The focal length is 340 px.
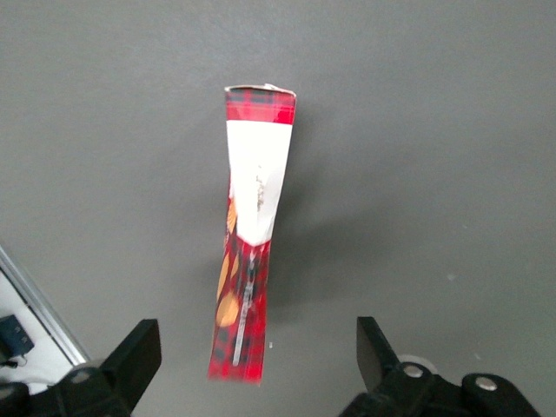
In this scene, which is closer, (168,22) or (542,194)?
(168,22)

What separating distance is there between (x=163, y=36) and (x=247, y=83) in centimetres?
7.7

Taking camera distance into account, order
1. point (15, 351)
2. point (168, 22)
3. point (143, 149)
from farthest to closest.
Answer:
point (15, 351) > point (143, 149) > point (168, 22)

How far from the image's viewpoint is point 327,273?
13.64 inches

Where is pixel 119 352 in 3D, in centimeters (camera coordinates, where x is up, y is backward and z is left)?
(-4.9, -11.8, 5.7)

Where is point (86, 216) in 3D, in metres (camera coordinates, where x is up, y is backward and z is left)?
(-0.003, -0.318, 0.184)

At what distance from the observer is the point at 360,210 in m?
0.328

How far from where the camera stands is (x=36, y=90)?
284 millimetres

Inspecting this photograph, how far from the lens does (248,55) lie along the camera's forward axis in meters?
0.283

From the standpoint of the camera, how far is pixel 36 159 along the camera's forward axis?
0.985ft

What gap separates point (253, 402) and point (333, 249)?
0.691 ft

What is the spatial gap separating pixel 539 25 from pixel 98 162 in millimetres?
401

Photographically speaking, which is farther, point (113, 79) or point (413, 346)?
point (413, 346)

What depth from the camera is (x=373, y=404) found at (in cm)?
8.2

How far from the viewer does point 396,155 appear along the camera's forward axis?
31.3 centimetres

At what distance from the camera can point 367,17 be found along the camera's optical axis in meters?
0.278

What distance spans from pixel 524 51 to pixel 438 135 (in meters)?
0.096

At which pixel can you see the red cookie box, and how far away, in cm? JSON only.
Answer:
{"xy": [251, 227], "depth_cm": 21.5}
